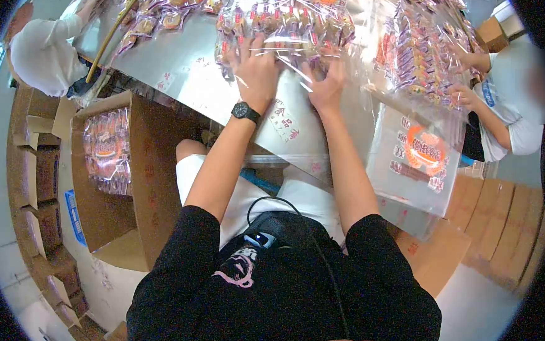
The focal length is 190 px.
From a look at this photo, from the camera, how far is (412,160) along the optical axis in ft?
1.371

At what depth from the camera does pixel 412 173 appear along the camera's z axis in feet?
1.383

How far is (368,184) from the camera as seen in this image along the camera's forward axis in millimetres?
321

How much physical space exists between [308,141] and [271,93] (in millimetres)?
132

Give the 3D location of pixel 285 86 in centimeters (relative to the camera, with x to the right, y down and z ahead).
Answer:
(3.1, -19.2, 40.8)

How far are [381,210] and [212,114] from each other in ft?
1.603

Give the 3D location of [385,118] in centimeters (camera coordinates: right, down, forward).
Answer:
(28.8, -12.6, 40.8)

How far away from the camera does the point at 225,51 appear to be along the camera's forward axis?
326 mm

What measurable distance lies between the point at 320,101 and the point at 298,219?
290 mm

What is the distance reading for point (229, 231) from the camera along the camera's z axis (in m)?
0.474

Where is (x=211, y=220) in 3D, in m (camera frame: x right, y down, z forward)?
(-0.104, 0.086, 0.308)

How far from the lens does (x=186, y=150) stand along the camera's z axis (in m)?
0.535

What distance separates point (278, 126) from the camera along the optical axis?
1.355 feet

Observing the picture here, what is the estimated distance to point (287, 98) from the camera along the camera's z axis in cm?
40.8

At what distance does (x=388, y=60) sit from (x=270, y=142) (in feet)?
1.364

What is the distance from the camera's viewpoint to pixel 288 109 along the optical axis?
1.346ft
